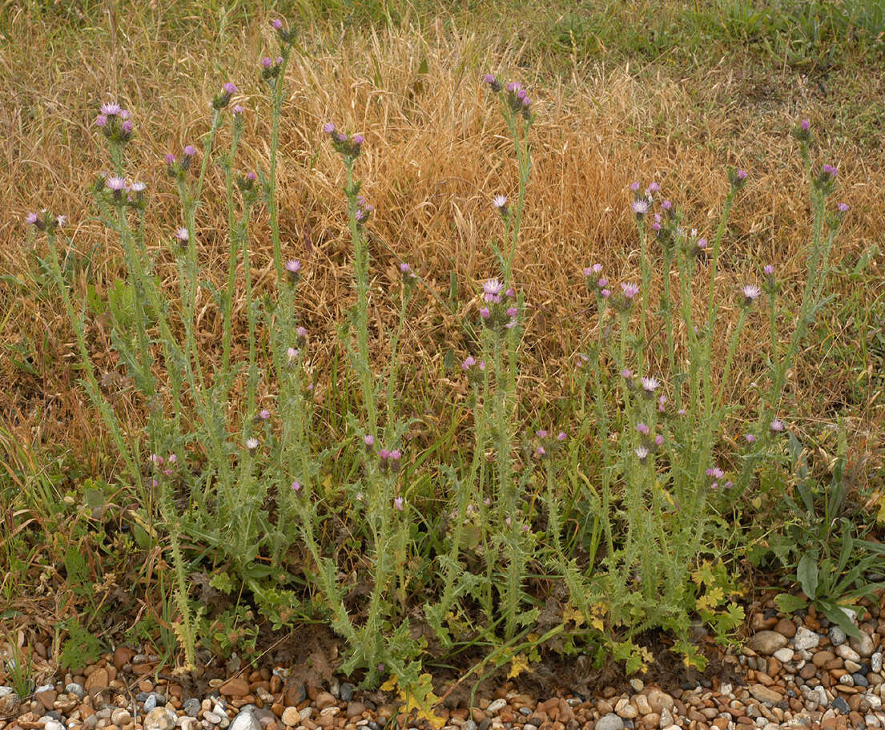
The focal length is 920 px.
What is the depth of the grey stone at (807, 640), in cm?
239.8
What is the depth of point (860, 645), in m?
2.38
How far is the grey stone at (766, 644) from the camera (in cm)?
240.6
